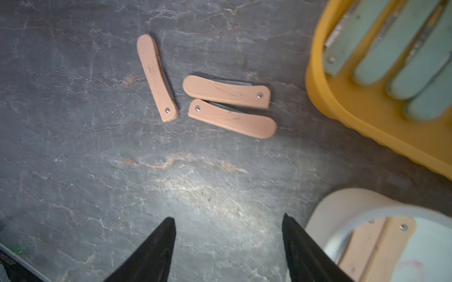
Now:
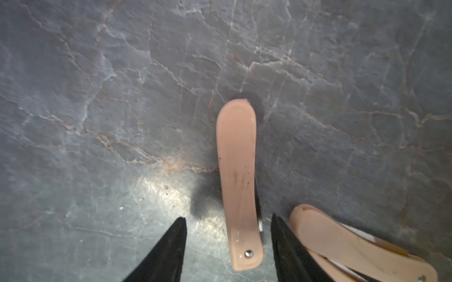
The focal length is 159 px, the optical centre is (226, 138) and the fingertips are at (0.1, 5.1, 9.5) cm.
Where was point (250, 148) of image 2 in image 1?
[153, 54]
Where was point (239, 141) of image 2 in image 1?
[148, 53]
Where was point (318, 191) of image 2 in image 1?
[197, 68]
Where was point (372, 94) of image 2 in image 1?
[205, 8]
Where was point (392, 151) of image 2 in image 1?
[225, 32]
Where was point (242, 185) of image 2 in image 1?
[153, 72]
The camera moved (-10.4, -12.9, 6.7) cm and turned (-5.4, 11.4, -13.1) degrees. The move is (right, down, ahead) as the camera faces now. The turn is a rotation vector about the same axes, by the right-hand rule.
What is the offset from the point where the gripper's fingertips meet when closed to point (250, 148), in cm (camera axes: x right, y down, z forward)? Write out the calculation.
In image 1: (153, 54)
Lens distortion: small, but non-square pixels can throw off triangulation
Depth ≈ 8.6 cm
Right of the camera = (x − centre x) × depth ÷ focal length = (250 − 226) × 8.6 ÷ 159 = 1.3 cm
Down from the camera = (y − centre y) × depth ÷ focal length = (148 − 138) × 8.6 ÷ 159 = 0.5 cm
From the fingertips = (right, down, depth) − fingertips = (1.3, 0.5, 8.6) − (0.1, 5.1, 9.5) = (1.2, -4.6, -0.9) cm
Between the fingers? no
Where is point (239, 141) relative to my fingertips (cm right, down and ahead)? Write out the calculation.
In image 1: (148, 53)
Lens distortion: small, but non-square pixels can throw off triangulation
Depth ≈ 8.6 cm
Right of the camera = (x − centre x) × depth ÷ focal length = (239 − 226) × 8.6 ÷ 159 = 0.7 cm
Down from the camera = (y − centre y) × depth ÷ focal length = (141 − 138) × 8.6 ÷ 159 = 0.2 cm
From the fingertips = (right, down, depth) − fingertips = (0.7, 0.2, 8.6) − (0.1, 5.1, 9.5) = (0.6, -4.9, -0.9) cm
Between the fingers? no
